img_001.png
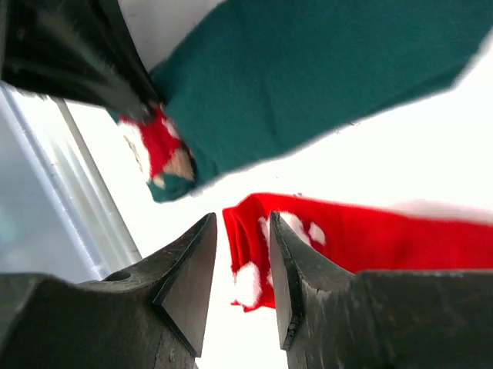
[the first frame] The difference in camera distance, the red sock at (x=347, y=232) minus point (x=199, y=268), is 0.055 metres.
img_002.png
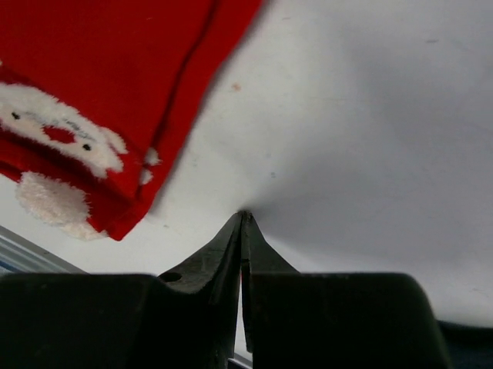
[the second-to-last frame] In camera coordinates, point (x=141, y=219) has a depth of 0.268 metres.
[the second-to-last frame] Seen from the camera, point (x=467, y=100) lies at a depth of 0.125 metres.
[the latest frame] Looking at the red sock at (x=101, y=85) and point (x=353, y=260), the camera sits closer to the red sock at (x=101, y=85).
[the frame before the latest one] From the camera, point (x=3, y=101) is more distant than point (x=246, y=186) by 0.104 metres.
